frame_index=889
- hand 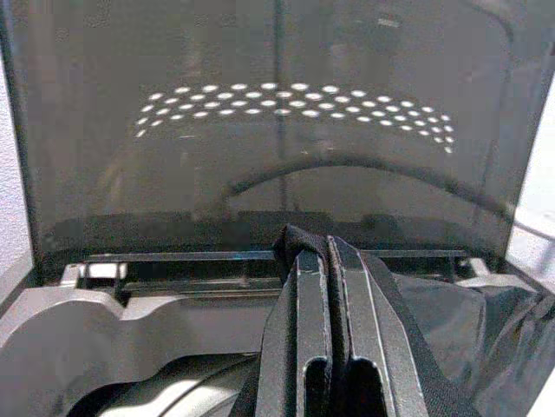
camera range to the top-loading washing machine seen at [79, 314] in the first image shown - 244 mm
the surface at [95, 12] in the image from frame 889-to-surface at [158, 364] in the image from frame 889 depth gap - 77 mm
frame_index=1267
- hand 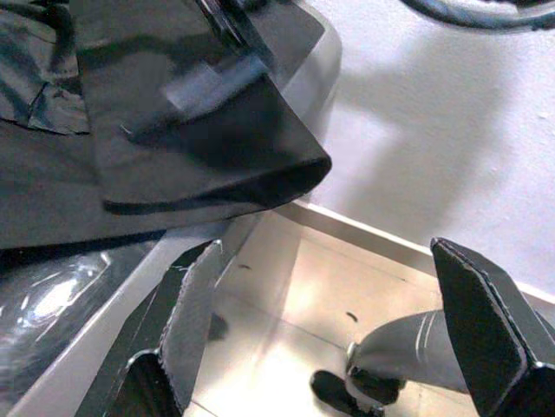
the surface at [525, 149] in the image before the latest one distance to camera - 322 mm
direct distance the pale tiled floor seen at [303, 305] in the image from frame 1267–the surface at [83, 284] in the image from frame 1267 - 796 mm
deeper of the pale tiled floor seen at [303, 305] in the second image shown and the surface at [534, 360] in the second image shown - The pale tiled floor seen at [303, 305] in the second image shown
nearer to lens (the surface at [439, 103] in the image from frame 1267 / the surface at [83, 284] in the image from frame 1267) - The surface at [83, 284] in the image from frame 1267
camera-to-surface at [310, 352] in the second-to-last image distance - 66 mm
